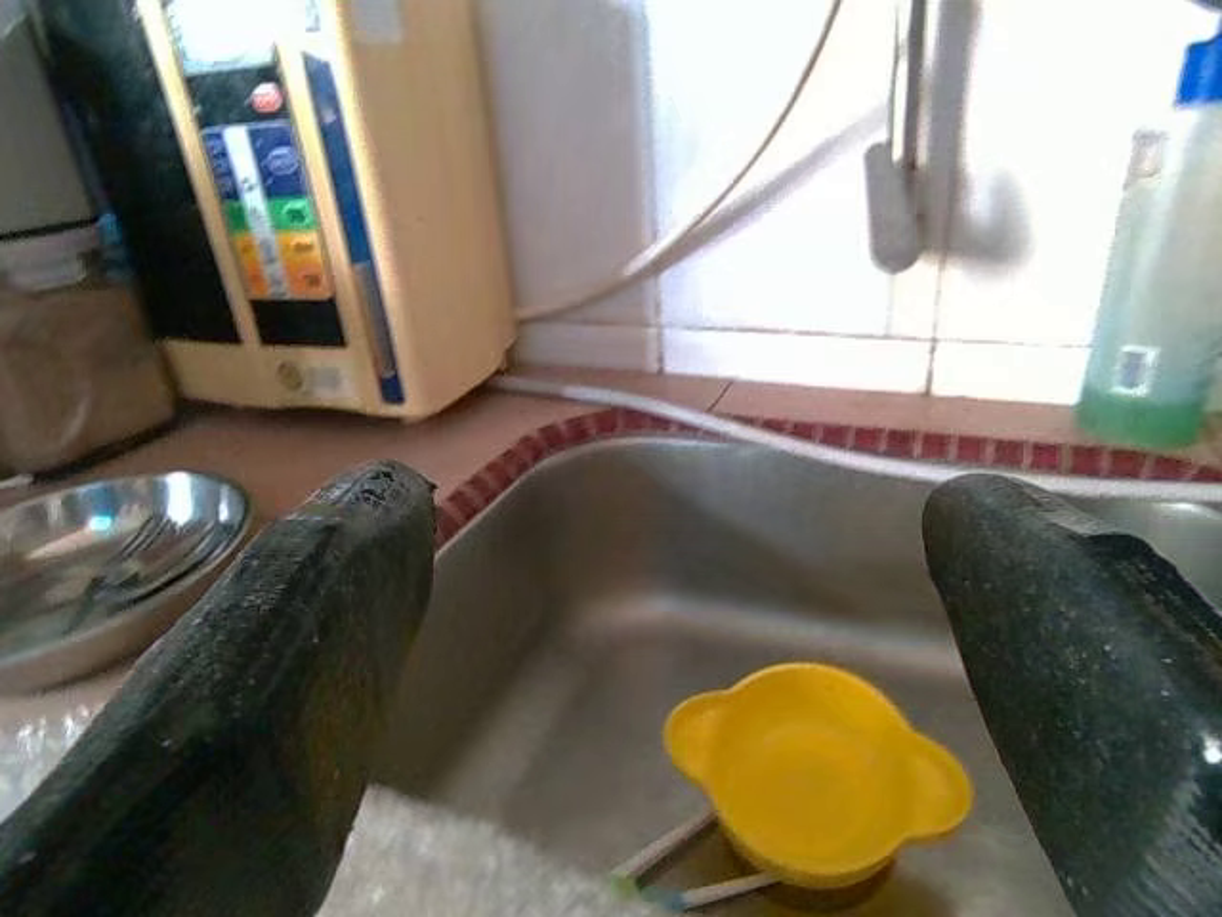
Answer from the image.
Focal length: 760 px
Q1. Verify: width of the yellow bowl seen at column 816, row 774 > 6.8 centimetres?
A1. Yes.

Q2. What's the as-the-crow-flies distance from the yellow bowl seen at column 816, row 774 to the steel bowl seen at column 104, row 562?
A2. Around 38.7 centimetres.

Q3. Where along the depth axis is the steel bowl seen at column 104, row 562, counting from the camera?
A3. Around 38.2 centimetres.

